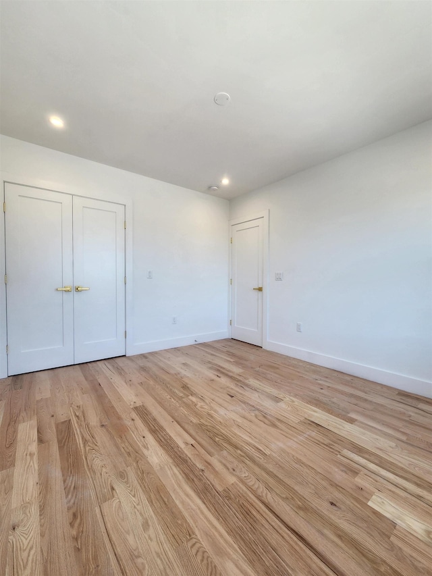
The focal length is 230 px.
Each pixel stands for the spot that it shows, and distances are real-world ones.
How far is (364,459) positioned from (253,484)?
729 millimetres

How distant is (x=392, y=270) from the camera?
2367 millimetres

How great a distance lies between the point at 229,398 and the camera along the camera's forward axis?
208 centimetres

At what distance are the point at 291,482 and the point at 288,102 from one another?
2.72 m

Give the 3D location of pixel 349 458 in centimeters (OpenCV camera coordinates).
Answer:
(81, 104, 138)

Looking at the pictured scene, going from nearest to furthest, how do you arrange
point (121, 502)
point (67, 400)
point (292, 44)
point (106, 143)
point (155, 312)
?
point (121, 502) < point (292, 44) < point (67, 400) < point (106, 143) < point (155, 312)

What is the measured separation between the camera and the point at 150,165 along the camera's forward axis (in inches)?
119

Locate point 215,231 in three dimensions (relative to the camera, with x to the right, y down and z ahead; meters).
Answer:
(-0.01, -1.04, 4.16)

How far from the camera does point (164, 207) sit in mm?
3531

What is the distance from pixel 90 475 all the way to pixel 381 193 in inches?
134

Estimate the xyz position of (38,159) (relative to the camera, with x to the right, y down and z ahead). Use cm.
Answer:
(-204, -148, 261)

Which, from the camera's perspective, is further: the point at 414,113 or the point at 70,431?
the point at 414,113

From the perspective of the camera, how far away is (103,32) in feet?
4.64

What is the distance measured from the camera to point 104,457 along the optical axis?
1370 millimetres

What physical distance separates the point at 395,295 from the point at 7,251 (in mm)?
4154

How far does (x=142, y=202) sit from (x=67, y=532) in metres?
3.32

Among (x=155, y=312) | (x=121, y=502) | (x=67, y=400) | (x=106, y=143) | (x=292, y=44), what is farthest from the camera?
(x=155, y=312)

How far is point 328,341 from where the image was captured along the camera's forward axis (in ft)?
9.50

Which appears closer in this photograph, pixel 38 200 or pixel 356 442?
pixel 356 442

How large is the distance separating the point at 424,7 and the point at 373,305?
2.22 metres

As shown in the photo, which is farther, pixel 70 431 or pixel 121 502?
pixel 70 431

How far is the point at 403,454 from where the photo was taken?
4.67 ft

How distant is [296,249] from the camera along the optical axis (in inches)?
128
